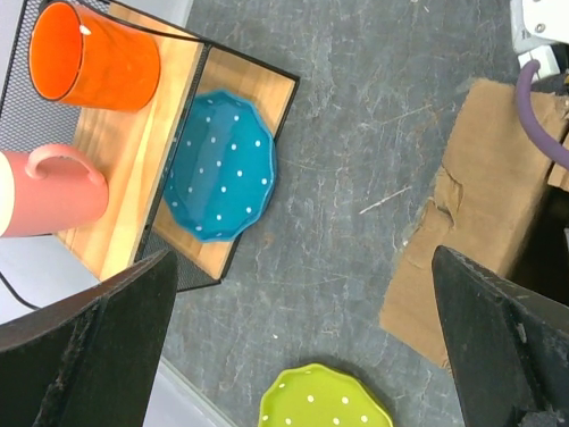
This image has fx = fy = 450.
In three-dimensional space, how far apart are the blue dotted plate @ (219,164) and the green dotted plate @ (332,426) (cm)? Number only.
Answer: 35.3
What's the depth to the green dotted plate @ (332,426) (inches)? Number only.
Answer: 20.9
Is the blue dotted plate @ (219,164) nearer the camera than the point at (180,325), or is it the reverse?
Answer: blue dotted plate @ (219,164)
